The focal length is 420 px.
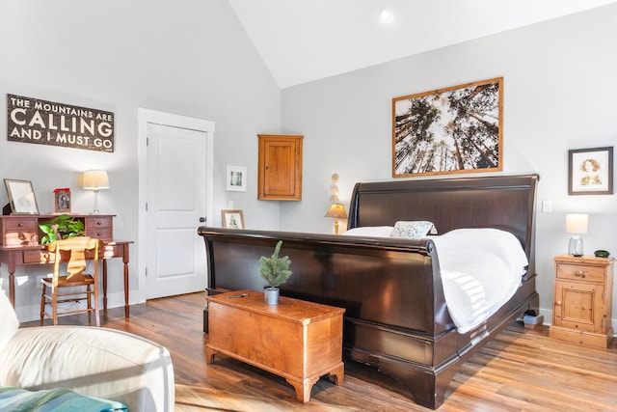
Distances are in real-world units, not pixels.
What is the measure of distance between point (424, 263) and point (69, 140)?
3.83 meters

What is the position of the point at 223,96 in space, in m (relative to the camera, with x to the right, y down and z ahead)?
(-1.17, -1.50, 5.75)

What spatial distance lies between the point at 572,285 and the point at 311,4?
4.25 meters

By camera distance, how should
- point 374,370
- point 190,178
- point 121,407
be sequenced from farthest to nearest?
point 190,178
point 374,370
point 121,407

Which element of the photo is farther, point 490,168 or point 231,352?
point 490,168

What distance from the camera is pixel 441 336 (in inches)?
92.8

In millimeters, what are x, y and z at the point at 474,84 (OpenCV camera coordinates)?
(1805, -1318, 4547)

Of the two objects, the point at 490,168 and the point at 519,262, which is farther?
the point at 490,168

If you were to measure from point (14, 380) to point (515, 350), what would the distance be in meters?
3.30

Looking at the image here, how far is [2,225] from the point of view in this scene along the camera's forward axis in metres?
3.64

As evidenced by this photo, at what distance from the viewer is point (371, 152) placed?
5457 mm

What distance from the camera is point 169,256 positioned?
17.1 ft

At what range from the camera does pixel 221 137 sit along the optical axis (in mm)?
5750

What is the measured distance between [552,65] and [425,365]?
333 cm

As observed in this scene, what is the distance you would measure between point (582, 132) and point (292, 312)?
10.8 feet

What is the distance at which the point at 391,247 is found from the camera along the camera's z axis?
238 cm

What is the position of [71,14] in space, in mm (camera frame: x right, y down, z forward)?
(-2430, -1960, 4301)

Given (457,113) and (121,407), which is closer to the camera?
(121,407)

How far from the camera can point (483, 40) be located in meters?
4.50

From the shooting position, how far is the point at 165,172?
516cm

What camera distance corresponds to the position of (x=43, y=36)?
4.13 meters

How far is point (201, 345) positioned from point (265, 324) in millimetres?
1091

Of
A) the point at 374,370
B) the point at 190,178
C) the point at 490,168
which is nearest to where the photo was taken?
the point at 374,370
